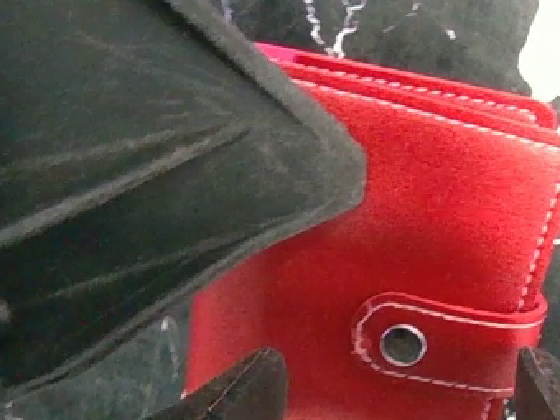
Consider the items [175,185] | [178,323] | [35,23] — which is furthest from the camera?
[178,323]

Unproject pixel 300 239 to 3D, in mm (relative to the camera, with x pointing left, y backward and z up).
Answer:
(-5, -154, -6)

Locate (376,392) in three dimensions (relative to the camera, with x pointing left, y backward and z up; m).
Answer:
(-0.022, -0.159, -0.041)

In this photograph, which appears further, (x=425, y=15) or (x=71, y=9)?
(x=425, y=15)

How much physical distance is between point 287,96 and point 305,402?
0.077 m

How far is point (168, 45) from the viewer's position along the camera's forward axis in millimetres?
107

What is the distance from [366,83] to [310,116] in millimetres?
26

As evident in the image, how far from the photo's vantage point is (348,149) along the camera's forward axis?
0.137 metres

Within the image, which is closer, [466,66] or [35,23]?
[35,23]

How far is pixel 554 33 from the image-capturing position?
0.477 feet

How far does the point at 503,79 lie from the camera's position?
0.151m

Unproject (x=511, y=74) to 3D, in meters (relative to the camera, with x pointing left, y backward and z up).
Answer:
(-0.050, -0.150, 0.029)

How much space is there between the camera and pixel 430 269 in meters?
0.147

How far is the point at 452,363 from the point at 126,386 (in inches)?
3.80

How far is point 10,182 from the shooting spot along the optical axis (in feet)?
0.327

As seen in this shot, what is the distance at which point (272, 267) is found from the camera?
157 mm

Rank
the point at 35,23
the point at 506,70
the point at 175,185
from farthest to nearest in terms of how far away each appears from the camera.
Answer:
the point at 506,70 > the point at 175,185 > the point at 35,23

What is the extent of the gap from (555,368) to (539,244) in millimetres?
29

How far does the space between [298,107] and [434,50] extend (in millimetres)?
45

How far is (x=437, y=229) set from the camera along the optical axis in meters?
0.144

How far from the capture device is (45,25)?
0.097 metres

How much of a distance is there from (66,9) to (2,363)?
0.151 feet

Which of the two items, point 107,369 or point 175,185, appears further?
point 107,369
